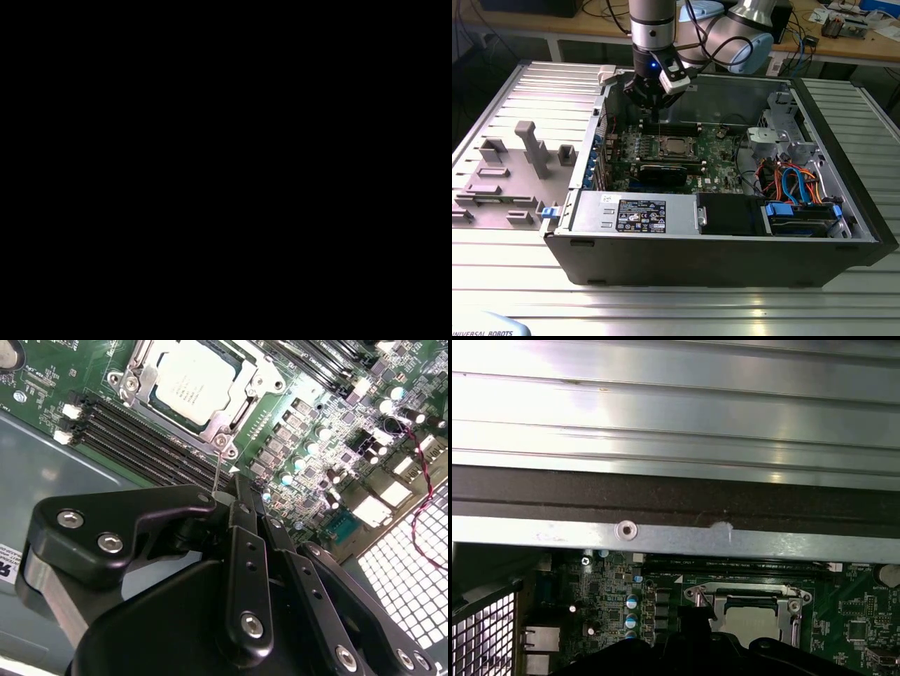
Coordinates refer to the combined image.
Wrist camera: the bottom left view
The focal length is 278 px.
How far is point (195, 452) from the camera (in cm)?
20.7
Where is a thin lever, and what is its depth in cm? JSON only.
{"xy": [217, 469], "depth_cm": 21.1}
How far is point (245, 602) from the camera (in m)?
0.07
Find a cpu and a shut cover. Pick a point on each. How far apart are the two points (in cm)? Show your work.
Cpu: at (188, 382), depth ~ 17.6 cm
Shut cover: at (143, 383), depth ~ 17.8 cm
Offset across the image ~ 2.9 cm
Depth offset = 17.8 - 17.6 = 0.2 cm
Distance = sqrt(offset across the image**2 + depth offset**2) = sqrt(2.9**2 + 0.2**2) = 2.9 cm
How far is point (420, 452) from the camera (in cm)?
16.6
